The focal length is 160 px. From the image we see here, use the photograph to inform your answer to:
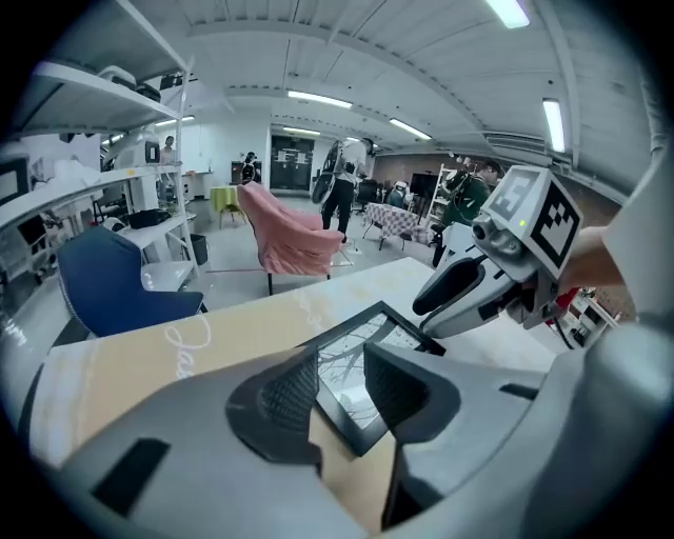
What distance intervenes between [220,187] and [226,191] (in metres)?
0.162

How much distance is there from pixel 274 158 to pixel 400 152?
4.509 metres

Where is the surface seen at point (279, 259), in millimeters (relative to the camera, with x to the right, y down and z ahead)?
(-403, -58, 1045)

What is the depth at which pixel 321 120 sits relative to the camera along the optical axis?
4003 millimetres

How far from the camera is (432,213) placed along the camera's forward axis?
162.78 inches

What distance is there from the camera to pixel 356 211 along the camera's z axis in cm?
518.8

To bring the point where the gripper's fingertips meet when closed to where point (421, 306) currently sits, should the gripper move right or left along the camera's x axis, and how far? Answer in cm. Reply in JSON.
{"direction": "right", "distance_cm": 9.8}

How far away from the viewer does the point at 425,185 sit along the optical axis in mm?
4288

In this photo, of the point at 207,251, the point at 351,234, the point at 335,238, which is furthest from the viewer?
the point at 351,234

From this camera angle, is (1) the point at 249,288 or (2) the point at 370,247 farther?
(2) the point at 370,247

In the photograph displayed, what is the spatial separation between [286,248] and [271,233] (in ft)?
0.478

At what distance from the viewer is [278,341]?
171mm

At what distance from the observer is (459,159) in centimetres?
303.1

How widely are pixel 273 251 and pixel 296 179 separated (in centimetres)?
566.0

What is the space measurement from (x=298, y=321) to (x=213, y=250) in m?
2.373

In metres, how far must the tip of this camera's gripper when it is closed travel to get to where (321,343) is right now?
0.081

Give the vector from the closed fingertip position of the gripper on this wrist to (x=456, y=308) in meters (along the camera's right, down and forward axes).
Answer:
(0.103, -0.014, 0.019)

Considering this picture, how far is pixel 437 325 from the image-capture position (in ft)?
0.458

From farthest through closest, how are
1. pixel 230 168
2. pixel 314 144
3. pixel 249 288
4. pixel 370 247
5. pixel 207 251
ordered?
pixel 314 144
pixel 230 168
pixel 370 247
pixel 207 251
pixel 249 288

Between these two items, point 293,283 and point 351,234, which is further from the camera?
point 351,234

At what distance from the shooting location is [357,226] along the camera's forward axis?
369.3cm

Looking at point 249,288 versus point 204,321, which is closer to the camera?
point 204,321

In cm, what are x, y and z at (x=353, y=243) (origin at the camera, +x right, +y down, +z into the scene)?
(24.8, -41.9, 271.6)

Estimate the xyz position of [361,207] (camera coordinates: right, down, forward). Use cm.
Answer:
(80.1, -211.5, 537.0)

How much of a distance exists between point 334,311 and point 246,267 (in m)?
1.790

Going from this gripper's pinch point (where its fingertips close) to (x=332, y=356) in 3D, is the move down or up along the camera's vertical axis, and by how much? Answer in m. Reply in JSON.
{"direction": "down", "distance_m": 0.046}

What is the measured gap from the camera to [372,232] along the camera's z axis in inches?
134.07
